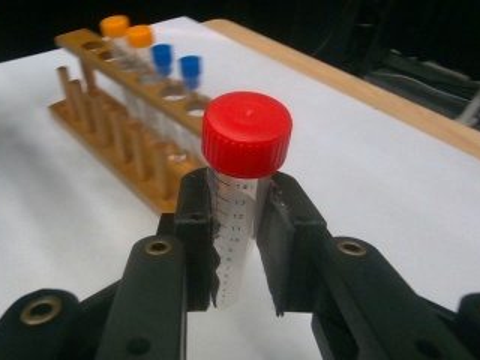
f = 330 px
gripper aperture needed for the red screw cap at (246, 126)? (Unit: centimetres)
Around 1.6 cm.
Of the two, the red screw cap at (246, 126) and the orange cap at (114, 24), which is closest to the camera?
The red screw cap.
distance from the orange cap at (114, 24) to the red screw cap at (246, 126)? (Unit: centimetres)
Around 24.2 cm.
